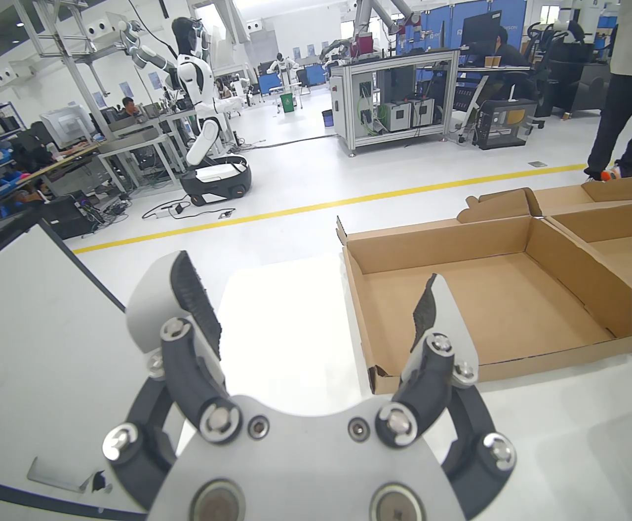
(1) Of pixel (297, 45) and pixel (296, 90), is the latter farther from the camera? Write 1 for yes and 0 for no.
Solution: 1
(2) whether pixel (385, 247) is farther from the viewer than pixel (122, 94)
Write 1 for yes and 0 for no.
Solution: 0
(3) Report the depth value at pixel (322, 159).
Solution: The camera sees pixel (322, 159) at a depth of 2.93 m.
(4) Range to pixel (215, 297)?
Solution: By my estimate, pixel (215, 297) is 1.46 m from the camera.
